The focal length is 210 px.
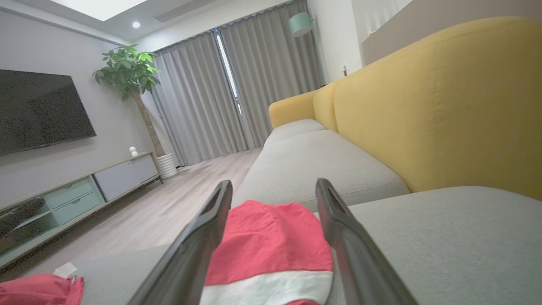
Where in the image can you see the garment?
(271, 245)

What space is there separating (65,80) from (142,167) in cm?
123.8

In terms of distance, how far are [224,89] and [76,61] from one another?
6.448 feet

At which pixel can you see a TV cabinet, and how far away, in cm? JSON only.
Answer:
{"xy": [76, 191], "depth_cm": 186.1}

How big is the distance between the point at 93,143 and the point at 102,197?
32.36 inches

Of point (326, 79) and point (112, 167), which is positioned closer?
point (112, 167)

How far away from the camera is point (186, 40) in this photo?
11.197ft

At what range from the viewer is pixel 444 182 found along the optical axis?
512mm

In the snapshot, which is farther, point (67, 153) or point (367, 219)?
point (67, 153)

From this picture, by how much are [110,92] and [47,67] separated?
30.22 inches

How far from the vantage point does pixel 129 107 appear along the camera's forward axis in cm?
314.6

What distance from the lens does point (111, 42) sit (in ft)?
9.916

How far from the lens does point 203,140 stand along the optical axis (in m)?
3.884

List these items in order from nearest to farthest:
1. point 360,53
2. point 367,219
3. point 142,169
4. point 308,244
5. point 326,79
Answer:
point 308,244 < point 367,219 < point 360,53 < point 142,169 < point 326,79

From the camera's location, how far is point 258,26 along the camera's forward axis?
326.7 centimetres

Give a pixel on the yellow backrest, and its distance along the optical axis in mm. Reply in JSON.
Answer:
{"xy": [423, 105], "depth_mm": 492}

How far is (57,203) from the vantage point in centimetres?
168.9

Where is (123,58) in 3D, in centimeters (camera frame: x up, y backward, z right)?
(148.0, -271.4, -197.7)

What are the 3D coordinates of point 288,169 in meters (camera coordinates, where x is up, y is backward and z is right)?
(0.001, -0.803, 0.065)

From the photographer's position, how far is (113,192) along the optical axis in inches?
86.06
